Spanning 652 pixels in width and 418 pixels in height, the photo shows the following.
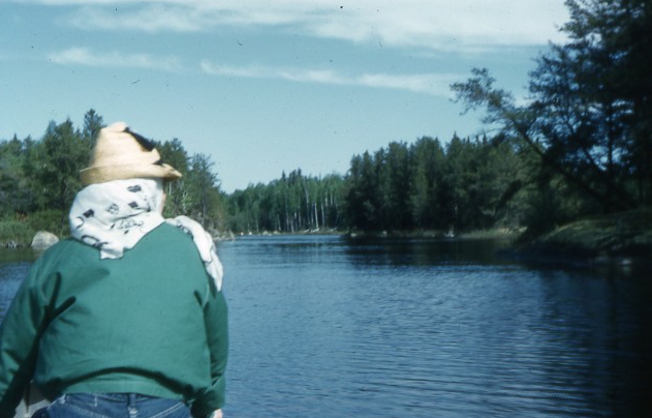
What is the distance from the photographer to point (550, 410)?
30.2 feet

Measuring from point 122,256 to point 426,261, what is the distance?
1447 inches

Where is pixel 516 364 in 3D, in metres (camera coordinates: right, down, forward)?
(2.53, 2.07, 11.90)

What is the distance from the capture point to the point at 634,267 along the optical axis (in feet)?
93.0

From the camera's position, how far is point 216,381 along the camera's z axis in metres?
2.72

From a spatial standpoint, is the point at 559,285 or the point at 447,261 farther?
the point at 447,261

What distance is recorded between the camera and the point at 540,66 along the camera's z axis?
126ft

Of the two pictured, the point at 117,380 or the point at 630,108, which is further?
the point at 630,108

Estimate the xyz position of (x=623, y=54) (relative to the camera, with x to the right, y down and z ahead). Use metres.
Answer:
(11.60, -6.02, 34.89)

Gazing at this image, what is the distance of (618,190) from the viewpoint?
1449 inches

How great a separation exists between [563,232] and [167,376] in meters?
33.5

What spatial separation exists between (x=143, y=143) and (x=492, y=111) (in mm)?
37821

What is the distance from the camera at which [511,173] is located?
76.2m

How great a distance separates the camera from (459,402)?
9.66 m

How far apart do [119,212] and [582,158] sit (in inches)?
1455

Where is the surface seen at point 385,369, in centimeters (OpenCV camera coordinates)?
(79, 212, 1176)

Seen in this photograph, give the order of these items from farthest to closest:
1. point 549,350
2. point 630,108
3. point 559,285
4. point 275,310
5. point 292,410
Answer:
1. point 630,108
2. point 559,285
3. point 275,310
4. point 549,350
5. point 292,410

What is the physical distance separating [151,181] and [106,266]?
38cm

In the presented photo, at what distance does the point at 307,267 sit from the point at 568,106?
508 inches

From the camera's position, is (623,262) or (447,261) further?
(447,261)

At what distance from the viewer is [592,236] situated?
32.3 metres

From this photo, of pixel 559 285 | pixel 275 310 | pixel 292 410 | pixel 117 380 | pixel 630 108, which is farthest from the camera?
pixel 630 108

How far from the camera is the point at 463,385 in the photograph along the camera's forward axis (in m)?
10.6
